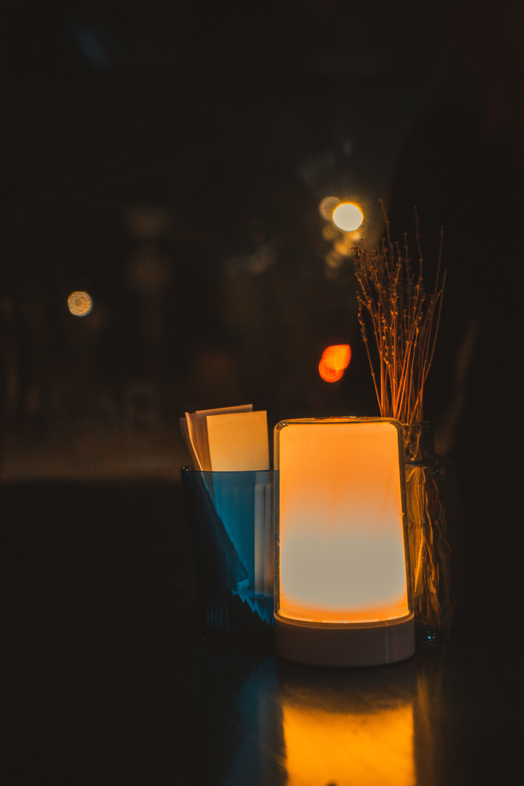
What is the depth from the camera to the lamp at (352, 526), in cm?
102.8
